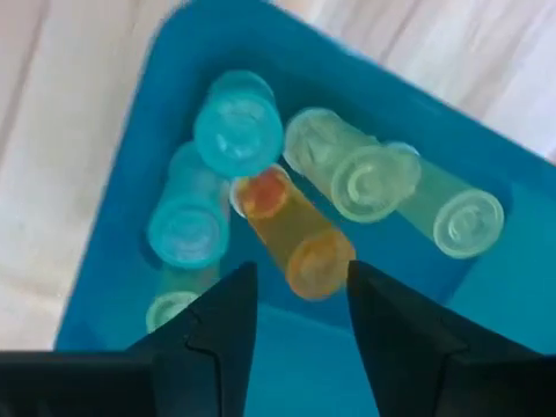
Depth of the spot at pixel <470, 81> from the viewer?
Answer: ~16.4 cm
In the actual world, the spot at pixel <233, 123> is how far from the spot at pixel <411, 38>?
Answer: ~10.1 cm
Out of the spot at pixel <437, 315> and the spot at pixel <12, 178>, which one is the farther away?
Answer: The spot at pixel <12, 178>
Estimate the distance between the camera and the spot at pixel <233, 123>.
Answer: ~9.3 cm
